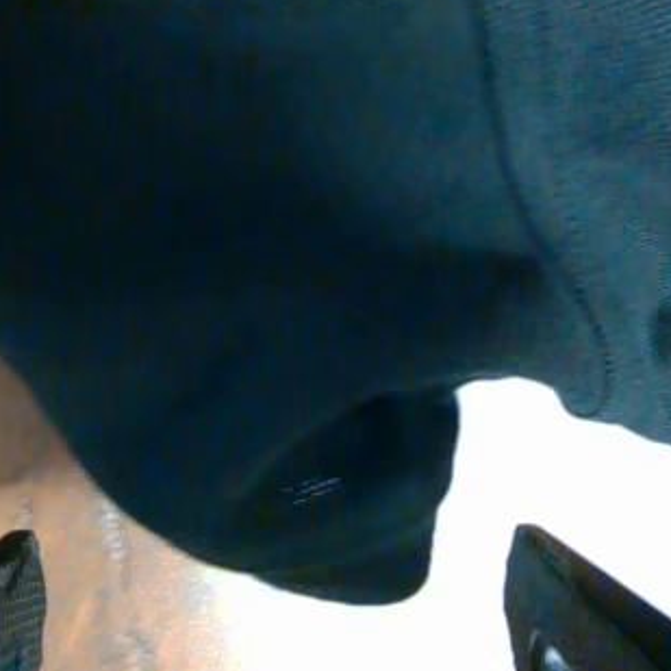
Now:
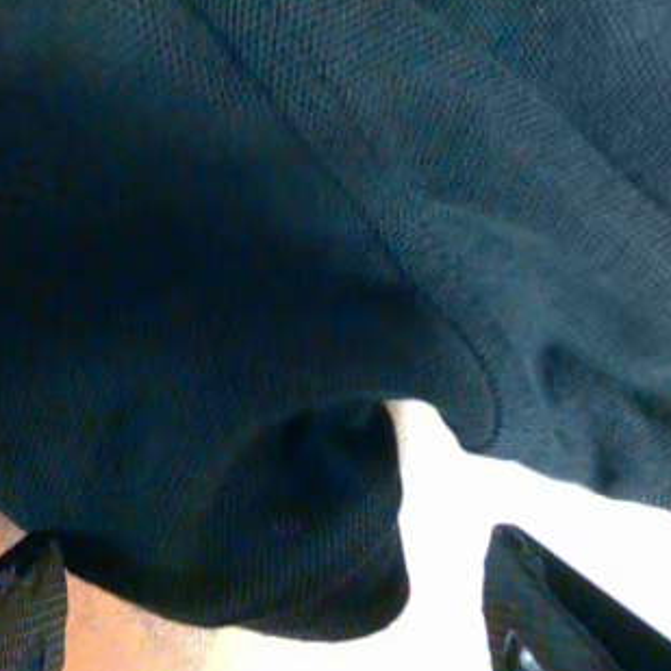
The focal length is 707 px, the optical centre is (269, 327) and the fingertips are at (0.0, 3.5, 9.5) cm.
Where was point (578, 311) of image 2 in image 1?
out of view
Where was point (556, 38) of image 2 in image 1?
out of view
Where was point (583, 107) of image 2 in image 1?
out of view
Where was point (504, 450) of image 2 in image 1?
[612, 415]
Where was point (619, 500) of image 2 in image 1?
out of view
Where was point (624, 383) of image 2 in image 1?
out of view
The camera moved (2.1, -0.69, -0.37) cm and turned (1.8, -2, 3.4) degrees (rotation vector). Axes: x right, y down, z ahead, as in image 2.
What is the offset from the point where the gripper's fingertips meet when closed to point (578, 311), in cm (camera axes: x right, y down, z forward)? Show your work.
Same point in image 1: out of view, so can't triangulate
Depth by eye ≈ 10.2 cm
Right of the camera = (x − centre x) × depth / focal length = (578 − 269) × 10.2 / 707 = 4.5 cm
Down from the camera = (y − centre y) × depth / focal length = (311 − 327) × 10.2 / 707 = -0.2 cm
Offset = (right, down, depth) − fingertips = (4.5, -0.2, 10.2) − (0.0, 3.5, 9.5) = (4.5, -3.7, 0.7) cm
Between the fingers? no
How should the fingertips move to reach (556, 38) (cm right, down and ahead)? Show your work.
Same point in image 1: out of view, so can't triangulate
Depth by eye ≈ 8.3 cm
Right of the camera = (x − centre x) × depth / focal length = (556 − 269) × 8.3 / 707 = 3.4 cm
Down from the camera = (y − centre y) × depth / focal length = (38 − 327) × 8.3 / 707 = -3.4 cm
Offset = (right, down, depth) − fingertips = (3.4, -3.4, 8.3) − (0.0, 3.5, 9.5) = (3.4, -6.9, -1.2) cm
Between the fingers? no
